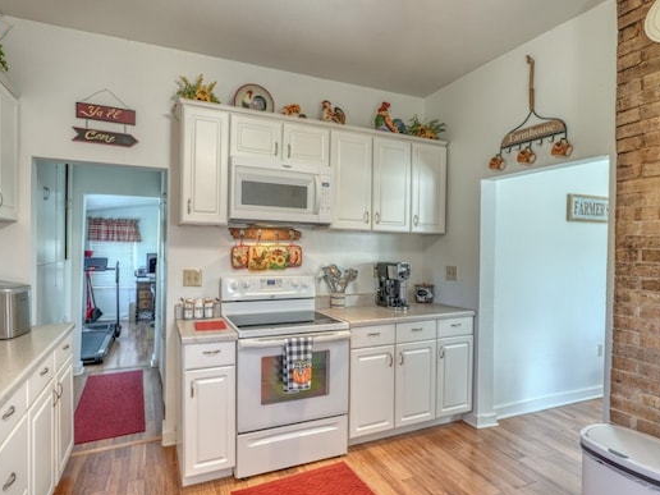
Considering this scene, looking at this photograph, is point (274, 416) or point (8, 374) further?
point (274, 416)

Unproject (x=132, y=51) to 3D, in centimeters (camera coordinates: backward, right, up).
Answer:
(-248, -140, 138)

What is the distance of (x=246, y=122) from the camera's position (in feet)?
8.30

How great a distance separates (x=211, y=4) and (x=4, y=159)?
4.93ft

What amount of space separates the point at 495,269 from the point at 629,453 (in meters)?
1.75

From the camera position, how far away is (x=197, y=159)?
2366 millimetres

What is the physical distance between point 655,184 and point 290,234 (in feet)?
7.09

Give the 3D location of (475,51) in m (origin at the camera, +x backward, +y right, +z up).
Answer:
(-2.84, 1.06, 1.45)

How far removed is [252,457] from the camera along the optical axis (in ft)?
7.22

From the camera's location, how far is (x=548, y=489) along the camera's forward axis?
90.8 inches

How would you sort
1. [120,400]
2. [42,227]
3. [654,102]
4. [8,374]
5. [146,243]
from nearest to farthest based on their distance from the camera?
[8,374], [654,102], [42,227], [120,400], [146,243]

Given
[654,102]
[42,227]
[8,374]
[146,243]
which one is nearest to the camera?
[8,374]

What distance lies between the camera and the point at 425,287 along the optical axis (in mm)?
3458

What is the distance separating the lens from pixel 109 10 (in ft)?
7.07

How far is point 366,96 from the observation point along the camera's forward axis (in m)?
3.35

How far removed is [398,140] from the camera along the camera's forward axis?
314 cm

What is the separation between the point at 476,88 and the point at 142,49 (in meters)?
2.61

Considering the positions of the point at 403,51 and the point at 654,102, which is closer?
the point at 654,102

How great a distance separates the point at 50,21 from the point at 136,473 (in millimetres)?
2949

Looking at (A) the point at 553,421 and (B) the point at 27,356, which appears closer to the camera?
(B) the point at 27,356

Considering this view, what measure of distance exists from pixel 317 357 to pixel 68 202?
3.31 m

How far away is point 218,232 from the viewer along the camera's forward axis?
2.72 metres

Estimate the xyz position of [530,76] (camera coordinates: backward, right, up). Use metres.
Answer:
(-2.73, 1.40, 1.21)
